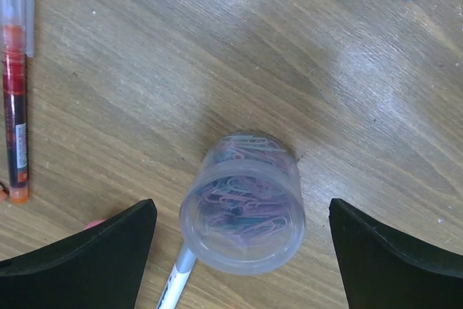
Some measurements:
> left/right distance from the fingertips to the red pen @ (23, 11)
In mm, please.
left: 109 mm
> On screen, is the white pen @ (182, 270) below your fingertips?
yes
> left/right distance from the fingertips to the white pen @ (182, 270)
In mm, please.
left: 43 mm
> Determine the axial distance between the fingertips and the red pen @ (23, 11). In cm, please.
7.8 cm
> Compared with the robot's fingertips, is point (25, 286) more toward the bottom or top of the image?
bottom
